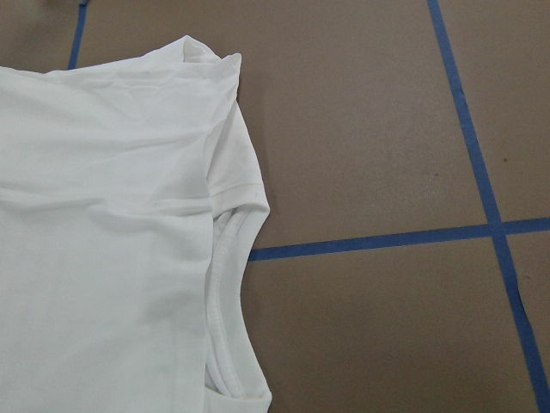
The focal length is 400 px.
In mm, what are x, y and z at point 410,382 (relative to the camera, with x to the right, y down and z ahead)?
(92, 121, 272)

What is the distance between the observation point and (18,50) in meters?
0.486

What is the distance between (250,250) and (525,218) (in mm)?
214

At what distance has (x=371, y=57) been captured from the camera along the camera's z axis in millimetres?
386

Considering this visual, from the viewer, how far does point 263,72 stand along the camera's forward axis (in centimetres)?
40.3

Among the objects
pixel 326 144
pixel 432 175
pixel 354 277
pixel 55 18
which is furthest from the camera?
pixel 55 18

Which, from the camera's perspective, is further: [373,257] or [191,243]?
[191,243]

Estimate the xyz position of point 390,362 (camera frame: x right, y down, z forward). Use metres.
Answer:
(0.080, 0.111, 0.279)

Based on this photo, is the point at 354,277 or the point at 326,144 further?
the point at 326,144

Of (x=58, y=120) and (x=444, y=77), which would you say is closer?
(x=444, y=77)

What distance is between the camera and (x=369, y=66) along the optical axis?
0.382 meters

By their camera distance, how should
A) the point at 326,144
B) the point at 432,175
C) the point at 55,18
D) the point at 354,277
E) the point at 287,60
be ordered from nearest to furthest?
the point at 354,277 → the point at 432,175 → the point at 326,144 → the point at 287,60 → the point at 55,18

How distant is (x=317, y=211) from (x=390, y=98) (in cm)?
12.8

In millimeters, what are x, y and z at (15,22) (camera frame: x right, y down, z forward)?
(-335, -235, 508)

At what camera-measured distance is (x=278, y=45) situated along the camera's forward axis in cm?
41.3

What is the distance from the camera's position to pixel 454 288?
0.954ft

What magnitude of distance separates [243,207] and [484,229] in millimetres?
192

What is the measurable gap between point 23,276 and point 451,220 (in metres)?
0.371

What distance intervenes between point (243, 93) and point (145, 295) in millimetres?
212

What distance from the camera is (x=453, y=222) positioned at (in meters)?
0.310

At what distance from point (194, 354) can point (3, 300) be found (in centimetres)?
18.8

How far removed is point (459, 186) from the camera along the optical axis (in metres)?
0.320

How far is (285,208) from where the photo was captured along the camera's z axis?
33.8 cm
